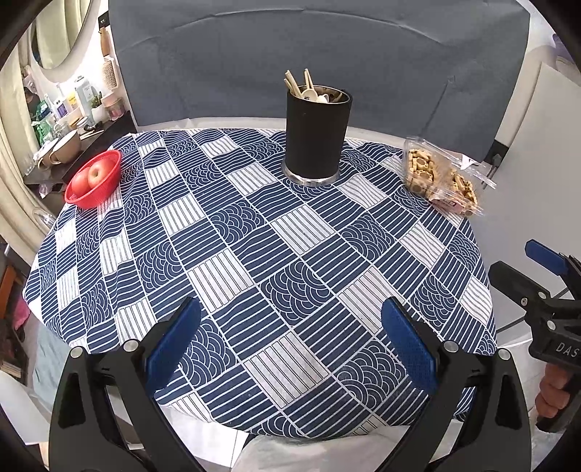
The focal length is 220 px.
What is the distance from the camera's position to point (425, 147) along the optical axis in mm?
433

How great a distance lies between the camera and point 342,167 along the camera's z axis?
0.438 meters

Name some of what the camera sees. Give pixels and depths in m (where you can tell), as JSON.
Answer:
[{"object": "cluttered shelf", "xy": [65, 119]}, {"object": "blue patterned cloth", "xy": [254, 254], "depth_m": 0.317}, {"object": "black cylindrical holder", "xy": [316, 135], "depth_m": 0.326}]

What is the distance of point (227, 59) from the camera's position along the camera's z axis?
0.413 meters

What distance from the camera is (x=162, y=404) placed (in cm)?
18.4

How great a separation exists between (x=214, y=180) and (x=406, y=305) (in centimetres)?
39.3

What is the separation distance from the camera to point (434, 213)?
0.379 meters

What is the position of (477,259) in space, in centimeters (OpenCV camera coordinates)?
(36.2, 4.4, 31.8)

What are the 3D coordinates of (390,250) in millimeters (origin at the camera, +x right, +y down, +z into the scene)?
(159, 22, 326)

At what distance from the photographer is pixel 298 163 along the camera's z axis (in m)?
0.380

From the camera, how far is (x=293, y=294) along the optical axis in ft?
0.933

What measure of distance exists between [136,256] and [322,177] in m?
0.354

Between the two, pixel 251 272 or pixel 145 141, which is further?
pixel 145 141

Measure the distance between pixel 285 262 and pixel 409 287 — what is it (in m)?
0.188

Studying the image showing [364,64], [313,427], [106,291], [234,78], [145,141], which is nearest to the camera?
[313,427]

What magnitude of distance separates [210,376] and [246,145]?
0.458 meters

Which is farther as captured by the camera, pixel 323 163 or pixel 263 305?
pixel 323 163

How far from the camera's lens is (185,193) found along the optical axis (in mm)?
386
